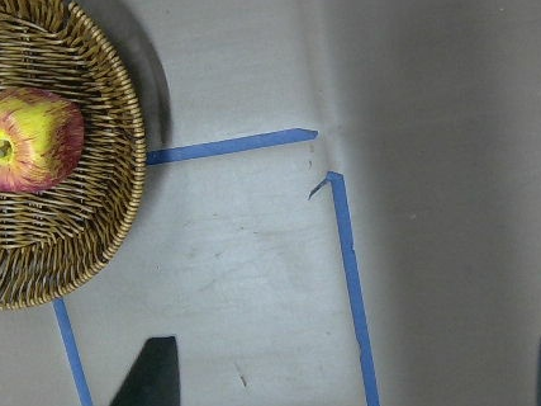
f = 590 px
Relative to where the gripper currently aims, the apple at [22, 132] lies 18.9cm left and 1.3cm up.
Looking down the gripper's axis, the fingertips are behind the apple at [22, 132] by 20.5cm.
